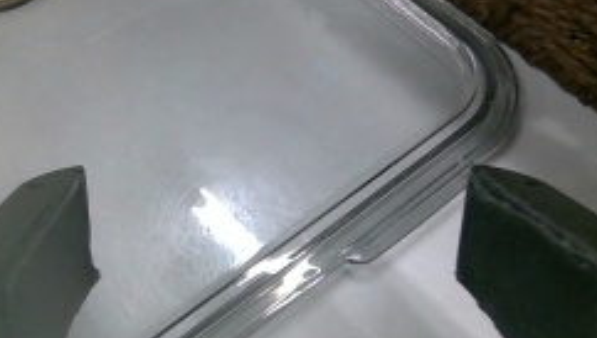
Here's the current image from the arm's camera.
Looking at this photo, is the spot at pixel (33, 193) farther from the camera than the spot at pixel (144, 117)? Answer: No
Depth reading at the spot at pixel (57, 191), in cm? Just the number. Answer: 8.1
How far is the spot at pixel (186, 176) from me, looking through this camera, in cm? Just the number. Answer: 14.0
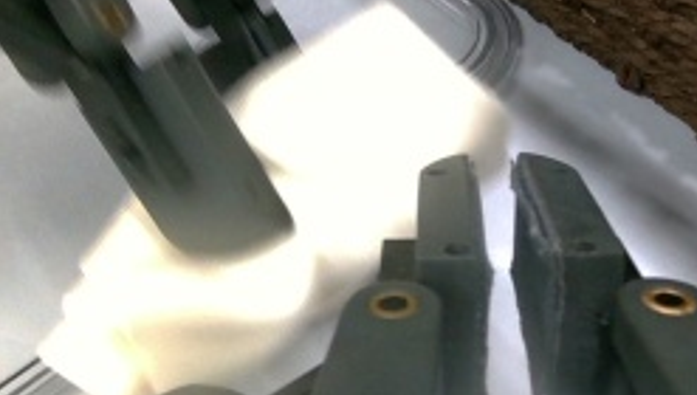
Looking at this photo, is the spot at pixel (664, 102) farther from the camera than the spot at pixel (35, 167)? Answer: No
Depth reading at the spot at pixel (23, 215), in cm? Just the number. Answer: 19.5
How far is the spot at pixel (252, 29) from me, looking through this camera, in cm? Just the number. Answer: 13.8
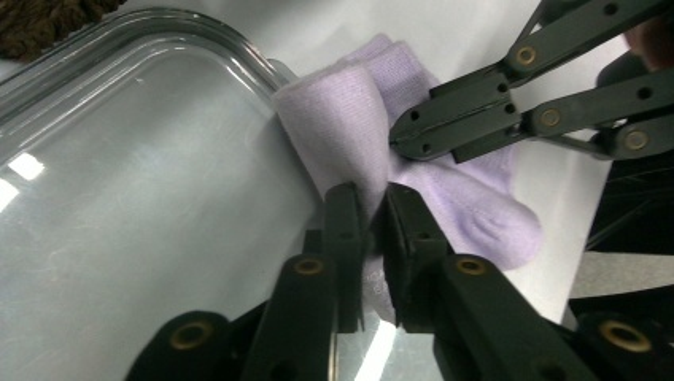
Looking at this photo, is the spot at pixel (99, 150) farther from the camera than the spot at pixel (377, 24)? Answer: No
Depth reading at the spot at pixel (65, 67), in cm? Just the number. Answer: 9.2
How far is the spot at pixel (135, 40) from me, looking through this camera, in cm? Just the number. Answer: 10.1
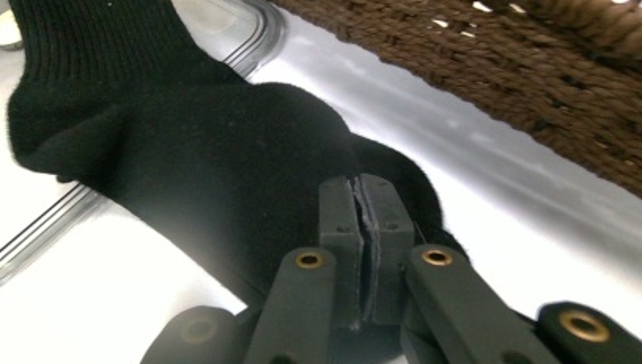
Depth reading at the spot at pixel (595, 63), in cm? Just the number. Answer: 10.5
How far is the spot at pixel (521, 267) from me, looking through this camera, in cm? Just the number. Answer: 12.1
